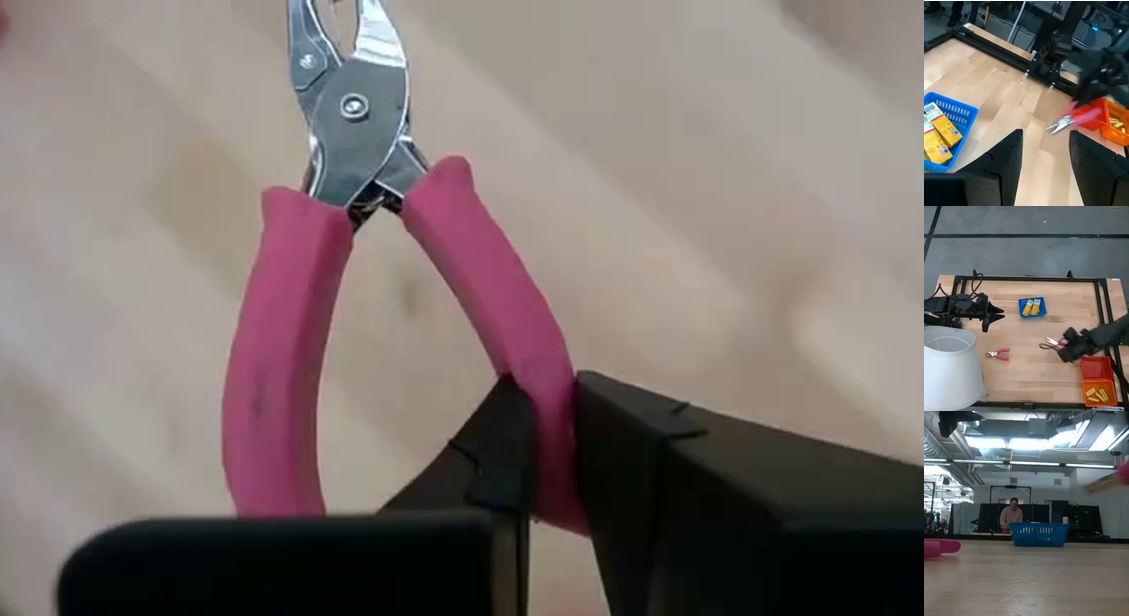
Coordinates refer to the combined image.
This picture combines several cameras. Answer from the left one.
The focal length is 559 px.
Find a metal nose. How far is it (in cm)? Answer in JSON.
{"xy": [352, 86], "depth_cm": 10.4}
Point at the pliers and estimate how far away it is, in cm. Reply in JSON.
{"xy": [530, 370], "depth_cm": 9.4}
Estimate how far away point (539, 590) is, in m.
0.227
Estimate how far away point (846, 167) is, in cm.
21.7
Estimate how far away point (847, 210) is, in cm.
21.7
